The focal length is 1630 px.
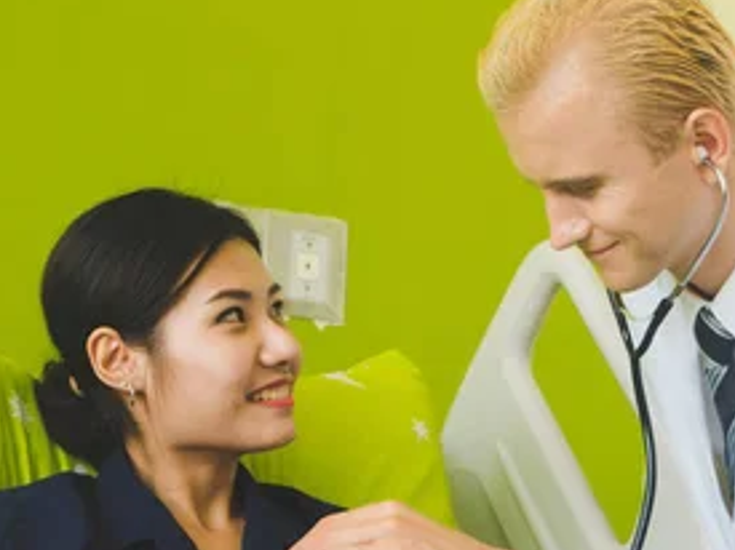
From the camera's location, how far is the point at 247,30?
7.33 ft

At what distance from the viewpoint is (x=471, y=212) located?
2.47 metres

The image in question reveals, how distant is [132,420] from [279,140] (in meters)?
0.69

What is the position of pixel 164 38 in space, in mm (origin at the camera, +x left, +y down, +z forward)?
(262, -306, 2149)

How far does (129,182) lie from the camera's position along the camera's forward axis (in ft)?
6.89

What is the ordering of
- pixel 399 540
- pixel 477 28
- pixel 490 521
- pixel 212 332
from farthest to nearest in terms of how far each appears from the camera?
pixel 477 28 > pixel 490 521 > pixel 212 332 > pixel 399 540

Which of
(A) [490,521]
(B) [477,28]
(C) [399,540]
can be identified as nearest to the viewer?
(C) [399,540]

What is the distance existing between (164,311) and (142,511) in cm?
20

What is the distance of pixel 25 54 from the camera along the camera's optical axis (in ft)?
6.68

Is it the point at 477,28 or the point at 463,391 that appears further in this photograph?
the point at 477,28

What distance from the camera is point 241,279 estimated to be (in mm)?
1607

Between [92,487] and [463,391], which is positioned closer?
[92,487]

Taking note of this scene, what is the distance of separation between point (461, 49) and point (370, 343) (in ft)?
1.61

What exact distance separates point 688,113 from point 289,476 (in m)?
0.64

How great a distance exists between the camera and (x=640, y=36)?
1.44m

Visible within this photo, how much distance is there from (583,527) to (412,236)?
2.26 feet

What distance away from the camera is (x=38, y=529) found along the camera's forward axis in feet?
4.70

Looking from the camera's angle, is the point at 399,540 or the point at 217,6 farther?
the point at 217,6

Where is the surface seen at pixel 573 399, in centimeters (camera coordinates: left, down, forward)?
(-33, 20, 257)

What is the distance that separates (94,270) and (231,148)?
61cm

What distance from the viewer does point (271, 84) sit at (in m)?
2.25

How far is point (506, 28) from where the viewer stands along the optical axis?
1.52m

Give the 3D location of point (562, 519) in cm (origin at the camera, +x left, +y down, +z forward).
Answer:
(-22, 28, 186)
